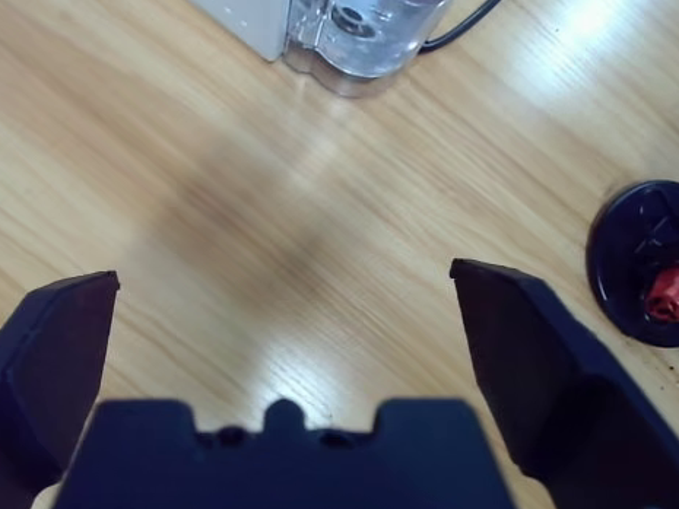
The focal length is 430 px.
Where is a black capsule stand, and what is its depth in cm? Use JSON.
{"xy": [665, 263], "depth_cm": 25.5}
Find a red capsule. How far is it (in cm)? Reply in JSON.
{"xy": [678, 290], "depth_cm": 24.3}
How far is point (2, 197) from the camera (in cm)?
25.4
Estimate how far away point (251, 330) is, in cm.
26.2
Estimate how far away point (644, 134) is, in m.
0.29
